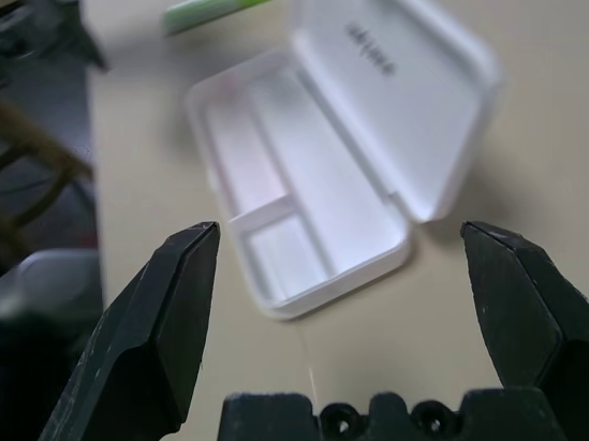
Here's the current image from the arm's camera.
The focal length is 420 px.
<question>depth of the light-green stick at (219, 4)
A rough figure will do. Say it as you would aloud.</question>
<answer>Thirty-nine centimetres</answer>
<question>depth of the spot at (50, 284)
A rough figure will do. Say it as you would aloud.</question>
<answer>Forty-two centimetres</answer>
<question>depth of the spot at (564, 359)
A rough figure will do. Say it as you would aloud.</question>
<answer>Eight centimetres</answer>
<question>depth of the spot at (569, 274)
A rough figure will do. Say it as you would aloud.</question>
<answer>Nineteen centimetres</answer>
